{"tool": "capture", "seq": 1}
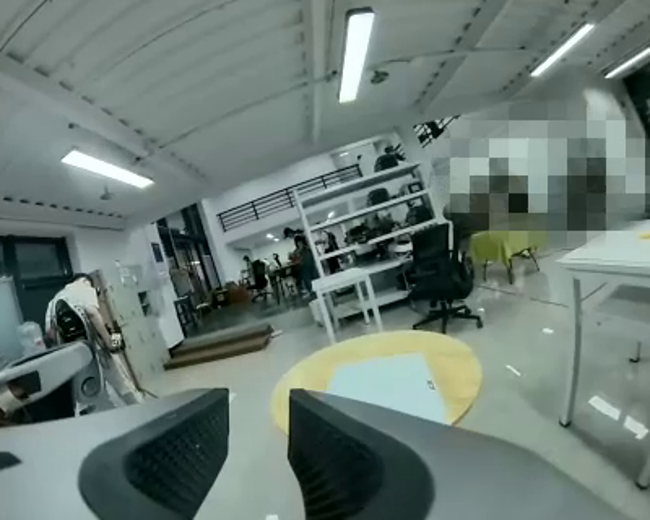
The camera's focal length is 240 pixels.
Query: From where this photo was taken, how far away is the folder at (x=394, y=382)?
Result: 0.54 m
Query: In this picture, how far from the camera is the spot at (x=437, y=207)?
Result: 4.29 m
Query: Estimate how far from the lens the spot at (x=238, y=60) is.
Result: 1.95 m
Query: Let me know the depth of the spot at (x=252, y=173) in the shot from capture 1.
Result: 4.33 m
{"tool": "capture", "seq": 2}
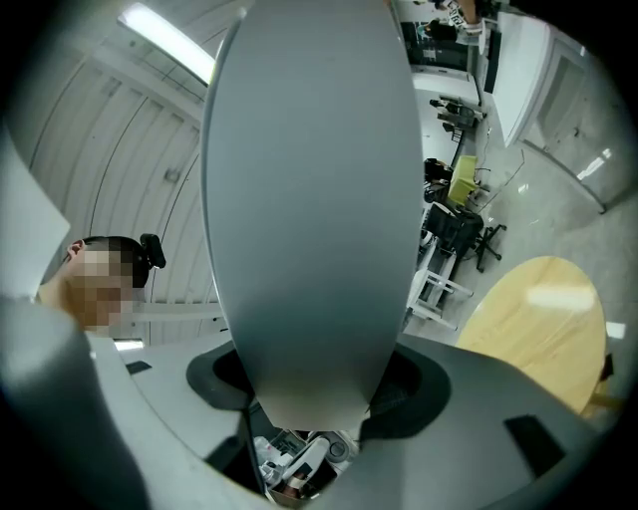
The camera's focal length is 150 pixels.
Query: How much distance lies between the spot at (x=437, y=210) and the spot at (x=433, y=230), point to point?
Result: 0.40 m
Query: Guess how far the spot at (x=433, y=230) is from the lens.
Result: 2.17 m
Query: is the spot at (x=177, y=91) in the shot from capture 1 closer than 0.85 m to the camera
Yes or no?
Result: no
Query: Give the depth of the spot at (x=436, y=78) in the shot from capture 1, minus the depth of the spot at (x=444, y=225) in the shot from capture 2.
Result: 1.34 m
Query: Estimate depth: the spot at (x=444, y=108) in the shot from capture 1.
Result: 4.31 m
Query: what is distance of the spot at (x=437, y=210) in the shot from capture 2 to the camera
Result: 2.20 m
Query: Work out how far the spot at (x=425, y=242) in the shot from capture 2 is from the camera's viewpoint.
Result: 2.89 m
